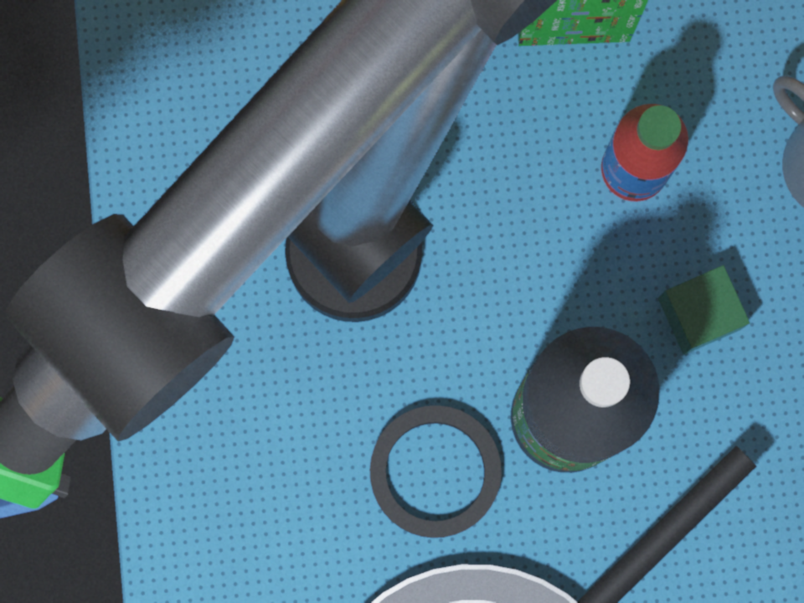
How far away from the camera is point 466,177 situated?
1.685 metres

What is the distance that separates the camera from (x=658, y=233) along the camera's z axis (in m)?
1.679

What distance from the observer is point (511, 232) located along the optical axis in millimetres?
1679

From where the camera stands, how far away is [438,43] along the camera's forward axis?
1056 mm

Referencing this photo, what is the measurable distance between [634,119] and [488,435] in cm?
26.8

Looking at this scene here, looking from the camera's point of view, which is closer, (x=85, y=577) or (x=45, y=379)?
(x=45, y=379)

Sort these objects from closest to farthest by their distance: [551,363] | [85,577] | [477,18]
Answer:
[477,18]
[551,363]
[85,577]

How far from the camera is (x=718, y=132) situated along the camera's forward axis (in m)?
1.690

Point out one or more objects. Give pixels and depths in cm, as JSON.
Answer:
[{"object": "cube", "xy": [703, 310], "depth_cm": 162.3}]

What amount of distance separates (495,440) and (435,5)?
2.184 ft

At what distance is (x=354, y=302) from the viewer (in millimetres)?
1637

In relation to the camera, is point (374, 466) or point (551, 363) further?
point (374, 466)

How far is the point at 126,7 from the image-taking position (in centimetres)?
170.1

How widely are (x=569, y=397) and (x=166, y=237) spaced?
399mm

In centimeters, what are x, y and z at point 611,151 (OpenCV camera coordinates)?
(15.7, -11.3, 160.2)

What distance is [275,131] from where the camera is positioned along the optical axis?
3.479 feet

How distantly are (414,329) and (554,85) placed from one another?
224 millimetres

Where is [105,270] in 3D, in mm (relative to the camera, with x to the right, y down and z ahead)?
(-150, -16, 1077)
